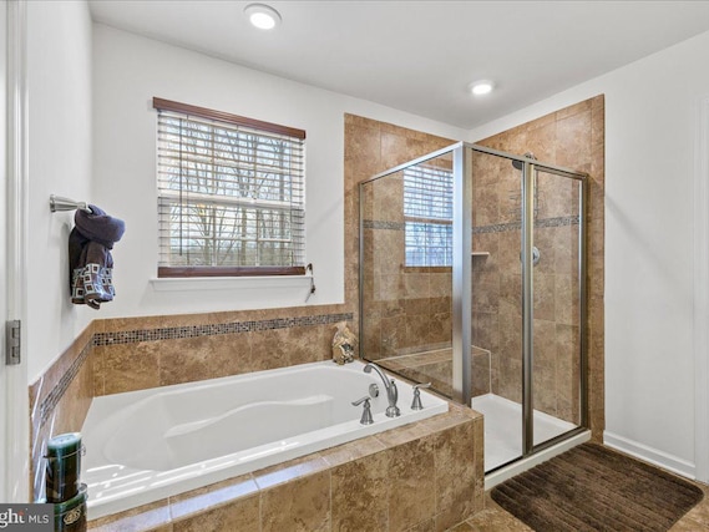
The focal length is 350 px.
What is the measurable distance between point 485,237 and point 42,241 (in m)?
2.07

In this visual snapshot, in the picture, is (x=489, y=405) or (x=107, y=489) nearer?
(x=107, y=489)

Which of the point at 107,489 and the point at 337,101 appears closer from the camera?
the point at 107,489

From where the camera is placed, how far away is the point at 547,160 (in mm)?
2663

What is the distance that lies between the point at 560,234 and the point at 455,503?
5.85 feet

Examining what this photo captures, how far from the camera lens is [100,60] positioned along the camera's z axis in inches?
78.1

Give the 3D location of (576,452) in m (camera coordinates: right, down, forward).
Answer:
(1.42, 1.19, 2.21)

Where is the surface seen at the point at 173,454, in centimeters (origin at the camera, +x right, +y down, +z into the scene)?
(-93, 97, 187)

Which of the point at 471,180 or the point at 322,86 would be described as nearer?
the point at 471,180

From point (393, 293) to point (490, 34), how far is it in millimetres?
1693

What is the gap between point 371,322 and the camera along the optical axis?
8.88ft

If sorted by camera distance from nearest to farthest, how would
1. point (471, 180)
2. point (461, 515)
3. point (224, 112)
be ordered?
point (461, 515), point (471, 180), point (224, 112)

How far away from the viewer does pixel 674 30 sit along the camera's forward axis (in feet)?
6.17

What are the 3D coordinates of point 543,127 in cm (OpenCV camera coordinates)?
(146, -107, 269)

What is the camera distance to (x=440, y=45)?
2085 mm

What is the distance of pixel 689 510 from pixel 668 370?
0.70m

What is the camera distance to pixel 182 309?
219 centimetres

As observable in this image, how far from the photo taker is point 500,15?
182 centimetres

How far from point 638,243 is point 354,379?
199 cm

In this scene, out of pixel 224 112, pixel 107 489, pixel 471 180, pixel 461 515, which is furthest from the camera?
pixel 224 112

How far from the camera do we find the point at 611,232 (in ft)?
7.45

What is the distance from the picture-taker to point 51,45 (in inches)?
47.6

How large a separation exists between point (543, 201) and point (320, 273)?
1595 mm
